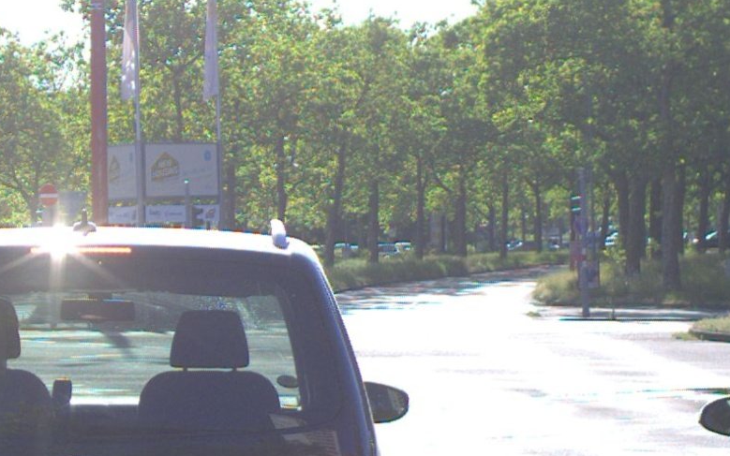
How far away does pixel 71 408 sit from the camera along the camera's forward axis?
32.0 ft

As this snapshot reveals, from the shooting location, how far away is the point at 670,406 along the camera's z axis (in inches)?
1412

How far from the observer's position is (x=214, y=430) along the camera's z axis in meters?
7.96

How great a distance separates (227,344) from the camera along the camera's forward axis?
8473 millimetres

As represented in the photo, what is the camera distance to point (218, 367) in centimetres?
805

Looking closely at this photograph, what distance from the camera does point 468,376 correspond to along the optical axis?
139 feet

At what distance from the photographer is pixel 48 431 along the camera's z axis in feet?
31.7
